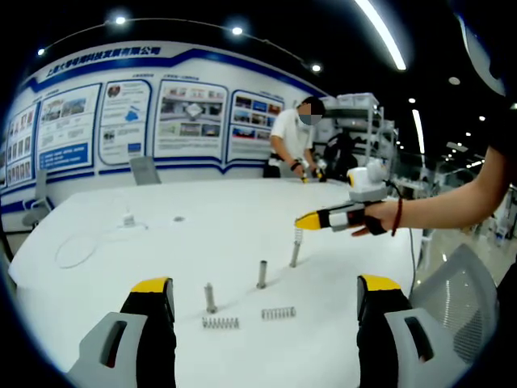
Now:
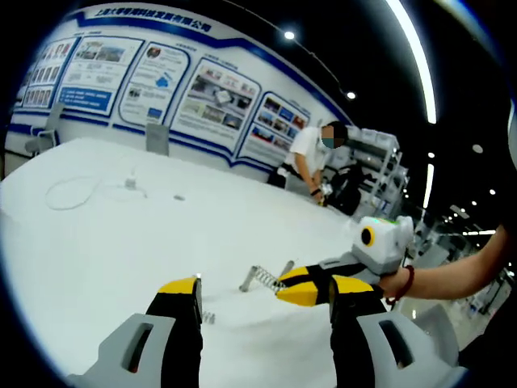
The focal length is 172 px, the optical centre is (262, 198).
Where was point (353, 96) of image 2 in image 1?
[318, 68]
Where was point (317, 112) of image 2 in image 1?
[290, 95]
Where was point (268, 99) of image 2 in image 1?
[238, 98]
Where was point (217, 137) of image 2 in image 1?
[201, 150]
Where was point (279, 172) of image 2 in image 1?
[270, 163]
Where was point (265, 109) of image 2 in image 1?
[238, 108]
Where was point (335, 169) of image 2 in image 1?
[324, 143]
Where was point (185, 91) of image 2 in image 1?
[156, 117]
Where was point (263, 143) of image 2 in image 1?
[247, 141]
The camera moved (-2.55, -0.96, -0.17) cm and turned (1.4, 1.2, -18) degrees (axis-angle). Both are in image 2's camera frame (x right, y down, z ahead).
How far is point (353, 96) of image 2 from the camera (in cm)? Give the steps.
Same point in image 1: (318, 68)
Lens distortion: too large to triangulate
Estimated depth ≈ 234.0 cm
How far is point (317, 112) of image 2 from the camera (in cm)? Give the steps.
Same point in image 1: (290, 95)
Lens distortion: too large to triangulate
Estimated depth ≈ 272.7 cm
